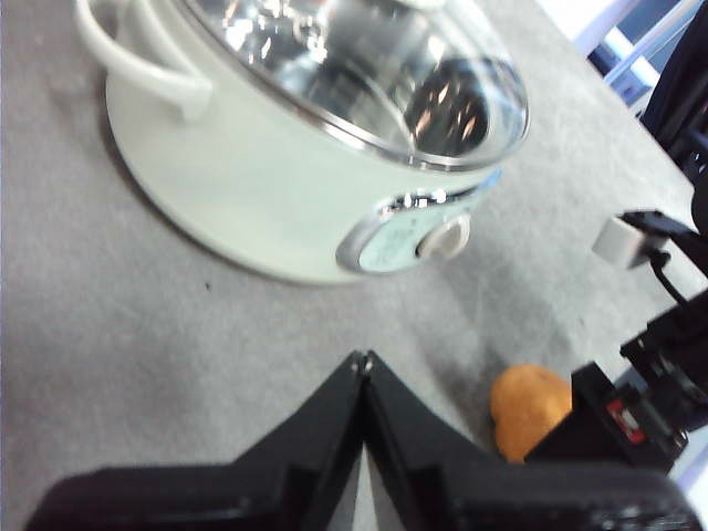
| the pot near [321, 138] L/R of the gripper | left |
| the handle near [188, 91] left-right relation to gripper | left |
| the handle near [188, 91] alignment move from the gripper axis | left 78 mm; up 66 mm |
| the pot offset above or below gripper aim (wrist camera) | up 46 mm |
